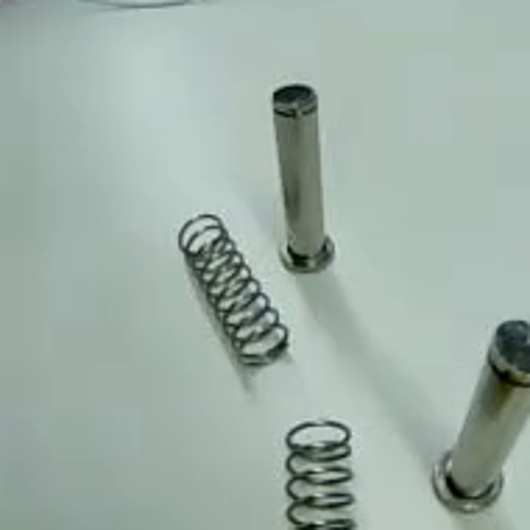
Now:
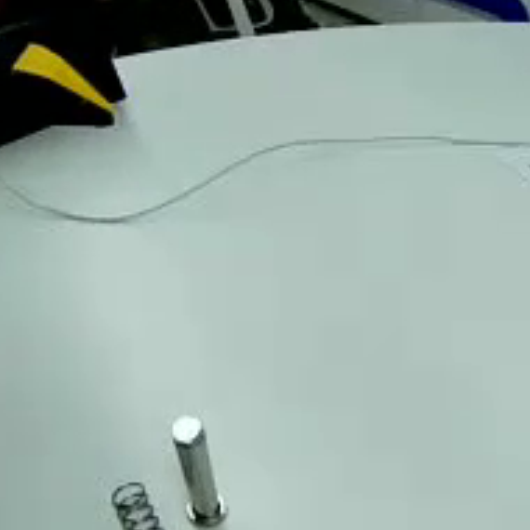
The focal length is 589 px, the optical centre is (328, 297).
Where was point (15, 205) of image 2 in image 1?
[63, 8]
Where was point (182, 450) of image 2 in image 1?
[287, 124]
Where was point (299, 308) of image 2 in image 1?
[402, 59]
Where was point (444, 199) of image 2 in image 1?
out of view
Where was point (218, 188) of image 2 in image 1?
out of view
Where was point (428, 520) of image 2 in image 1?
out of view
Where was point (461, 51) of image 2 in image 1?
out of view
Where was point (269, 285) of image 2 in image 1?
[363, 42]
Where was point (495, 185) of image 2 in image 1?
out of view
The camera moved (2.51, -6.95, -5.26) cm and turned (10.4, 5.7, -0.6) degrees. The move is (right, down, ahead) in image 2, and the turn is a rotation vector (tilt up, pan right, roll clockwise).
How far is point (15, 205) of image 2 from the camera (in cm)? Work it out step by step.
Match in image 1: (63, 8)
Lens distortion: too large to triangulate
Estimated depth ≈ 41.5 cm
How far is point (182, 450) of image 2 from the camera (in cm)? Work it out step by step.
Match in image 1: (287, 124)
Lens distortion: too large to triangulate
Estimated depth ≈ 19.5 cm
